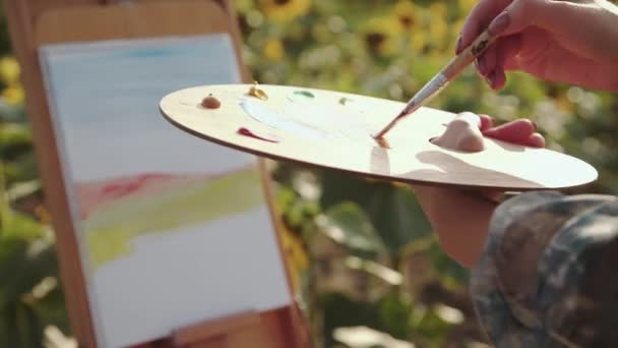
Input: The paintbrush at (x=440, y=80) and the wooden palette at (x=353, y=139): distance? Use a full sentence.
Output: The real-world distance between the paintbrush at (x=440, y=80) and the wooden palette at (x=353, y=139) is approximately 0.3 ft.
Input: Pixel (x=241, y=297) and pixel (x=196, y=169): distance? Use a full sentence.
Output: The real-world distance between pixel (x=241, y=297) and pixel (x=196, y=169) is approximately 0.5 ft.
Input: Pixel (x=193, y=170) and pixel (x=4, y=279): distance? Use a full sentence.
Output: The real-world distance between pixel (x=193, y=170) and pixel (x=4, y=279) is approximately 1.0 ft.
